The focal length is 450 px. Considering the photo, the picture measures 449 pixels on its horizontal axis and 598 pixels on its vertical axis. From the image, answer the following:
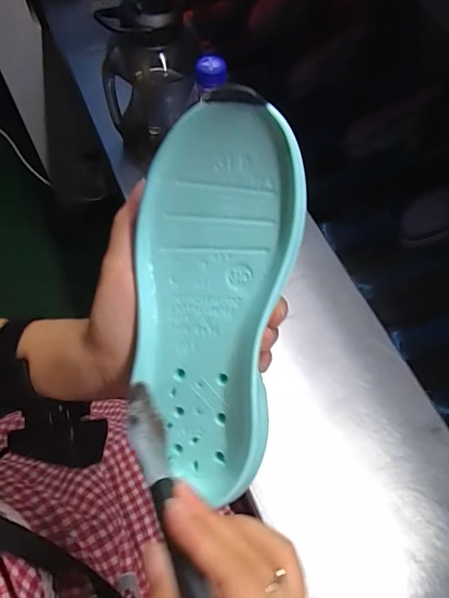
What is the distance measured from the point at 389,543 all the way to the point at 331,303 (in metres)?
0.274

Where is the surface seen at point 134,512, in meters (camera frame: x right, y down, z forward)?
(-0.092, 0.218, 0.458)

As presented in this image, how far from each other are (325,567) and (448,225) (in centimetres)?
49.5

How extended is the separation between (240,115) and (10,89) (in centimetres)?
124.0

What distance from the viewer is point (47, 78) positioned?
43.47 inches

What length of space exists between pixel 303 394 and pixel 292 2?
797 mm

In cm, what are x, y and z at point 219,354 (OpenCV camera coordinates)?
(-0.3, 3.0, 24.5)

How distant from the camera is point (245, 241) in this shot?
0.240 meters

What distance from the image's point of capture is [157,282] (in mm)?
250

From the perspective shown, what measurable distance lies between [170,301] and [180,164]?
0.240ft

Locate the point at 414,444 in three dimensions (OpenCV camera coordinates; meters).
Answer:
(0.210, 0.161, 0.497)

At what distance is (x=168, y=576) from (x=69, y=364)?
0.421ft

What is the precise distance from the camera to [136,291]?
0.251 m

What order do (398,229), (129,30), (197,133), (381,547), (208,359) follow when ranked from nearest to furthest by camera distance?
1. (197,133)
2. (208,359)
3. (381,547)
4. (129,30)
5. (398,229)

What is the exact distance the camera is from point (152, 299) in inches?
9.85

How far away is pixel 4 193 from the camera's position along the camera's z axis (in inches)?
66.90

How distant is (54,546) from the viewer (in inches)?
13.53

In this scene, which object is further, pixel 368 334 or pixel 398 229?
pixel 398 229

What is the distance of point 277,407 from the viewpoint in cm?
52.2

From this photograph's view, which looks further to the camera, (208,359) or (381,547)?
(381,547)

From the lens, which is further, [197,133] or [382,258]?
[382,258]

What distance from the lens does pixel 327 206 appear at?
0.755 metres

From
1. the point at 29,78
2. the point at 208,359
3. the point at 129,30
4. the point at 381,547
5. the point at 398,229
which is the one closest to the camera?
the point at 208,359
